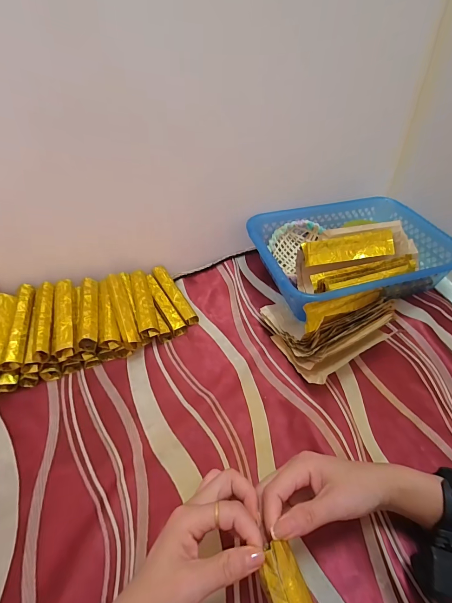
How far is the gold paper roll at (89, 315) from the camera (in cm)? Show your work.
Edges: (88, 278), (88, 352)
Physical span ≈ 10.9 cm
Span in pixels = 352 − 278 = 74 px
Focal length ≈ 310 px
Depth = focal length × physical span / span in pixels = 310 × 10.9 / 74 = 45.7 cm
